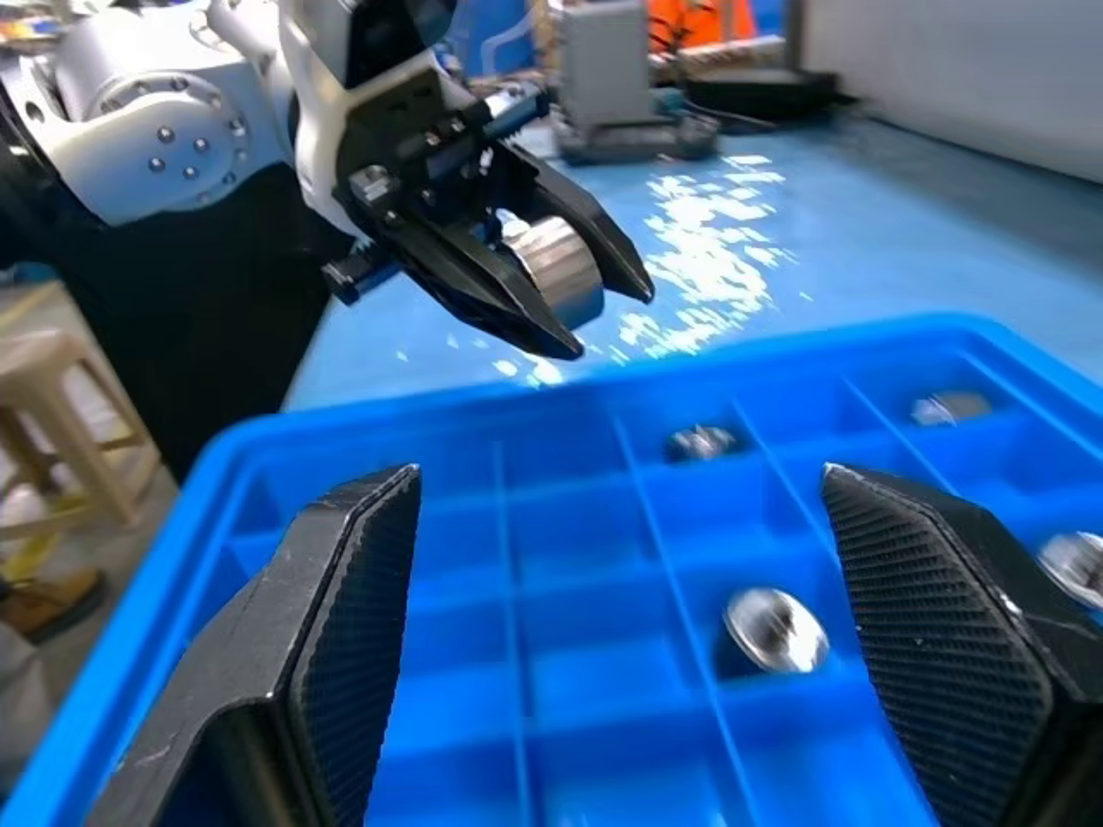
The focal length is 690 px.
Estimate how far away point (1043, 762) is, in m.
0.061
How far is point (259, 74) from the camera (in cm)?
25.5
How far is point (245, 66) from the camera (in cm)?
25.6
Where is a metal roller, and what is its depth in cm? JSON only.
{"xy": [554, 254], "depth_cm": 20.6}
